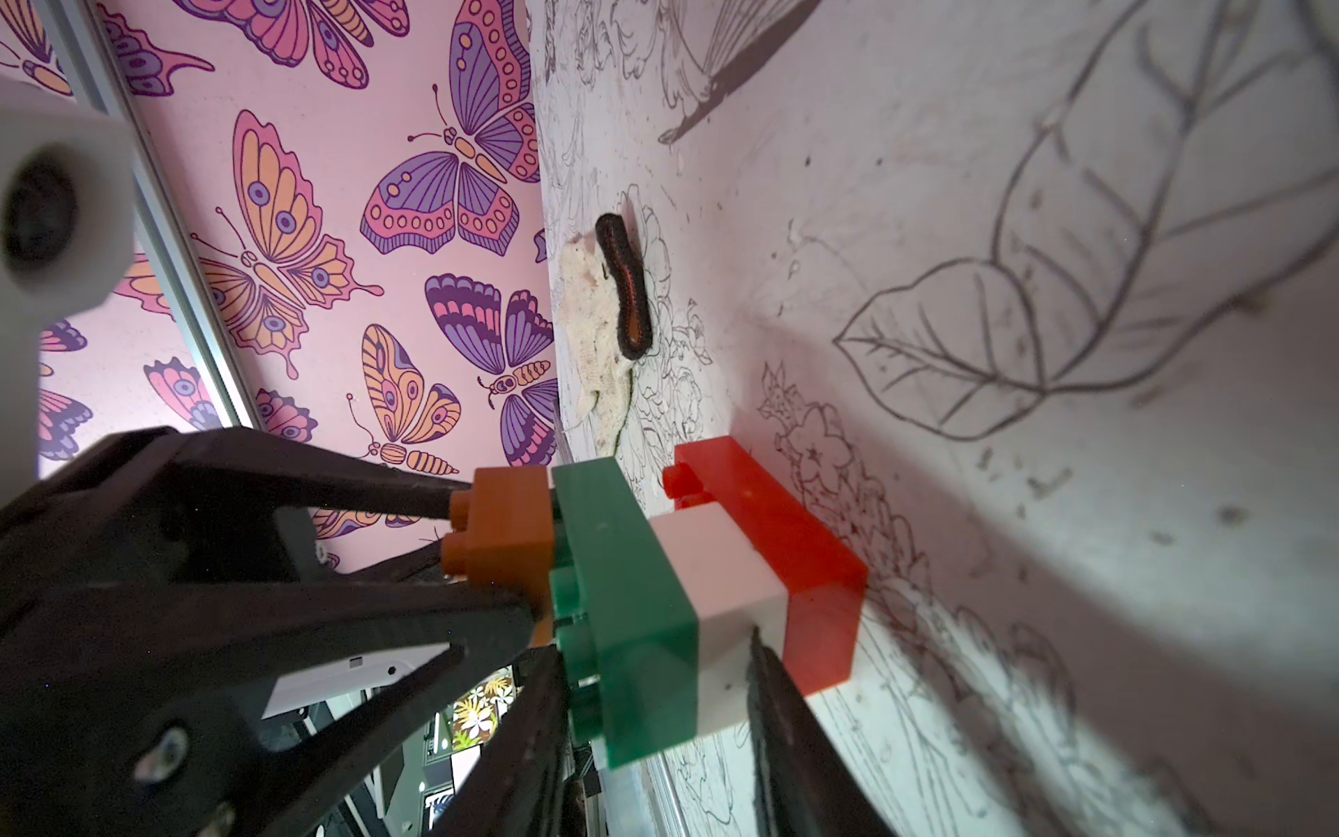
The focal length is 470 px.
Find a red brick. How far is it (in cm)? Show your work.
Position in the image: (789, 529)
Edges: (706, 441), (852, 657)
Size in the image = √((852 - 706)² + (657 - 441)²) = 261 px
True size ≈ 6.5 cm
Depth = focal length × true size / size in the image = 470 × 6.5 / 261 = 11.7 cm
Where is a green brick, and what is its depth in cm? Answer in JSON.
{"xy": [623, 581], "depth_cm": 9.5}
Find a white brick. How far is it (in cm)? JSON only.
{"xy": [717, 572], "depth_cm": 9.7}
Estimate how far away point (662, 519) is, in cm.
11.2
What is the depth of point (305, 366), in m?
0.59
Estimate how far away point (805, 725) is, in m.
0.07
